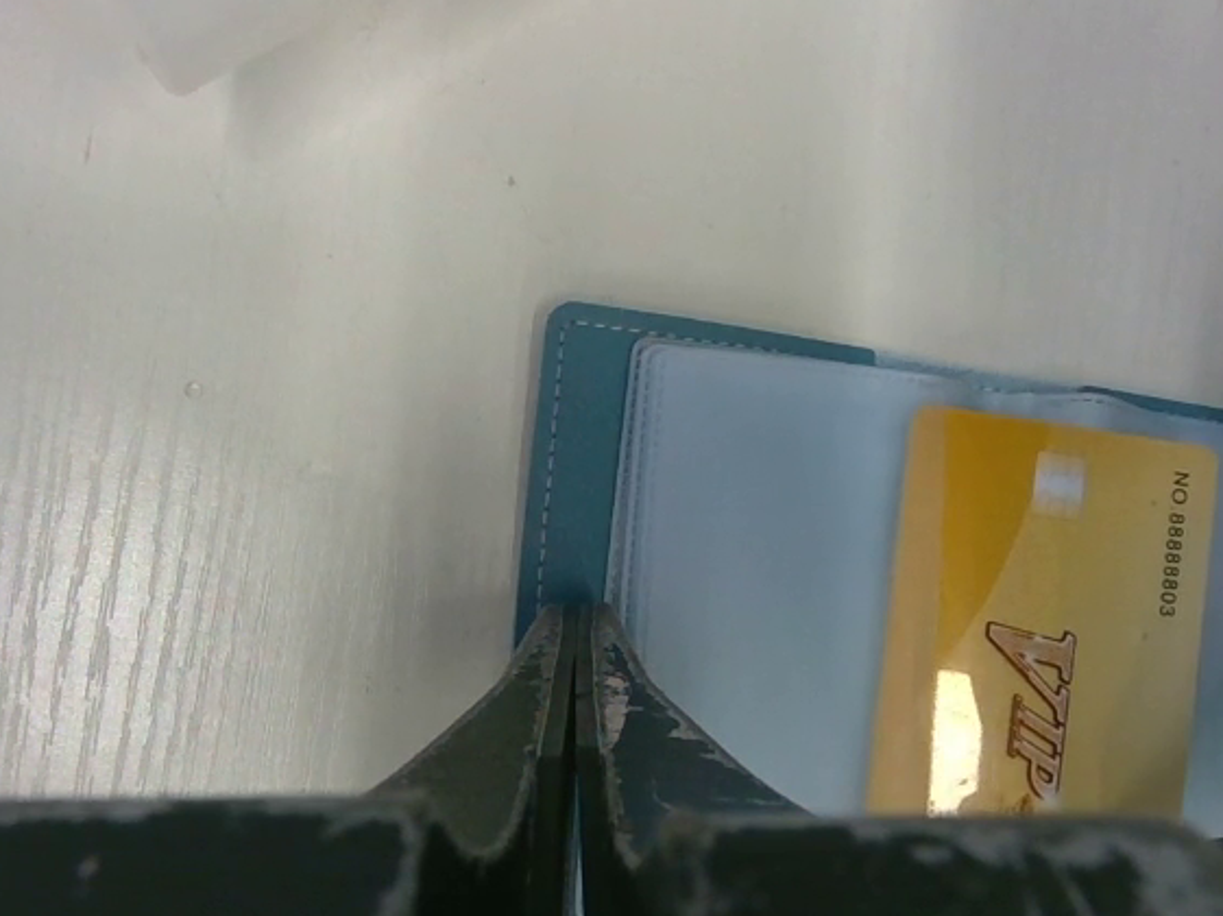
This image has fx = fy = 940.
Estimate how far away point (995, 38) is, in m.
0.174
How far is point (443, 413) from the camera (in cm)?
14.9
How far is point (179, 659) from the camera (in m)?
0.139
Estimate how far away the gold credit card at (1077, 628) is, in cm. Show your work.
Physical span ≈ 5.5 cm
Edge pixels: (890, 607), (1198, 643)
Span in pixels = √((1198 - 890)² + (643 - 607)²) = 310 px
Depth = focal length · physical span / span in pixels = 940 · 5.5 / 310 = 16.7 cm
